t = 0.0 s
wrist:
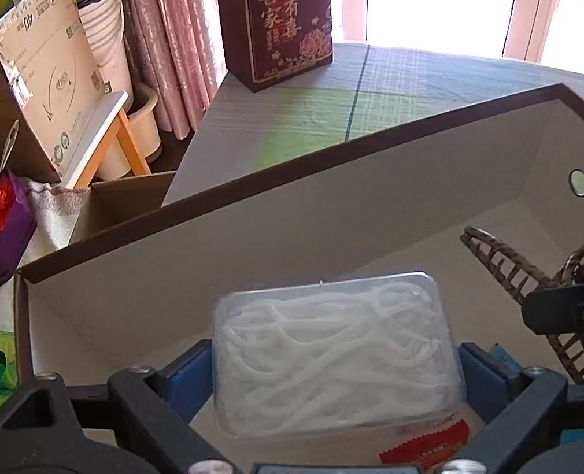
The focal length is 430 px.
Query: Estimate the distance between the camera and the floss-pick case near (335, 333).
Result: ~14.1 cm
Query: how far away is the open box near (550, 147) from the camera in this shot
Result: ~26.6 cm
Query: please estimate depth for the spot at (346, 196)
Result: ~23.1 cm
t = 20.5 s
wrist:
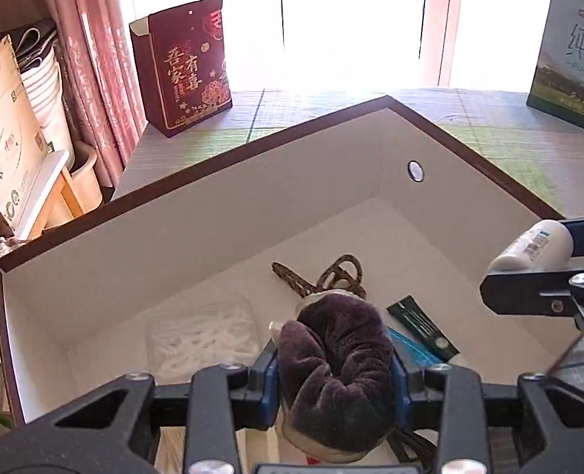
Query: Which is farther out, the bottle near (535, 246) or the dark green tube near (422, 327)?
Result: the dark green tube
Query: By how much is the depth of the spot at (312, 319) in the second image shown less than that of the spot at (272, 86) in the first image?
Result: 30.3 cm
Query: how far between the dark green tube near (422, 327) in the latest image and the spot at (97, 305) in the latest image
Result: ~25.8 cm
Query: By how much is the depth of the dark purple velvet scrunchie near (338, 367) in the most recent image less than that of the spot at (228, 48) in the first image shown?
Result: 30.6 cm
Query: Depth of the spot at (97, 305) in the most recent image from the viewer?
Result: ~31.9 cm
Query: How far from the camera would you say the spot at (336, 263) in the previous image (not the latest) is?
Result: ~27.9 cm
